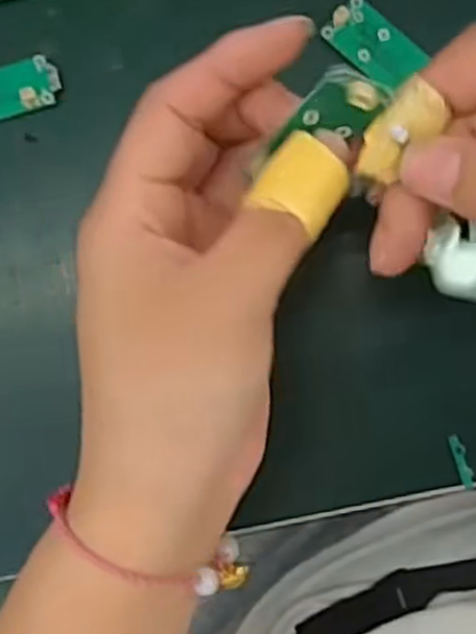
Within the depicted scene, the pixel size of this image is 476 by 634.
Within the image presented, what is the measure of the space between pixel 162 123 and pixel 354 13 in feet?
0.376

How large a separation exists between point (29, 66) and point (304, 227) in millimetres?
153

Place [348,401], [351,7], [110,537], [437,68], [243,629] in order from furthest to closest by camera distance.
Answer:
[243,629] → [348,401] → [351,7] → [110,537] → [437,68]

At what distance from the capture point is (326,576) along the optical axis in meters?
0.393

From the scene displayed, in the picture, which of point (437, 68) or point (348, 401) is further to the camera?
point (348, 401)

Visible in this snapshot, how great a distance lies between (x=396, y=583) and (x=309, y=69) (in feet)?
0.739

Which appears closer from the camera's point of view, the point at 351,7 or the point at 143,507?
the point at 143,507

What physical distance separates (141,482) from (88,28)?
6.93 inches

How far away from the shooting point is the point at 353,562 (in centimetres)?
39.1

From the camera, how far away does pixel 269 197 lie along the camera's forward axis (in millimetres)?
202

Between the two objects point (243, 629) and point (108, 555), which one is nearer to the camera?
point (108, 555)

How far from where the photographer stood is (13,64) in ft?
0.987

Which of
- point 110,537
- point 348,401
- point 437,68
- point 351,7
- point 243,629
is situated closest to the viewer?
point 437,68

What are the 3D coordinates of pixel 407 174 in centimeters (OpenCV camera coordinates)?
(4.2, -3.5, 20.3)

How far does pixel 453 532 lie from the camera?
37.8 centimetres

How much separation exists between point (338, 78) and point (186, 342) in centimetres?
7.3

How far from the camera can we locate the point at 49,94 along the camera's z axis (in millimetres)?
298

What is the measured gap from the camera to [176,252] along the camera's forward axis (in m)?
0.209

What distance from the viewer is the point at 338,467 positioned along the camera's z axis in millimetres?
321

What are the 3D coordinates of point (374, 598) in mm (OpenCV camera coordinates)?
(60, 124, 371)

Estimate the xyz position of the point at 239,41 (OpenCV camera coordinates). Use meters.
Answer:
(0.000, -0.070, 0.203)

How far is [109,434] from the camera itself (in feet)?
0.704

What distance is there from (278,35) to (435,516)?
10.34 inches
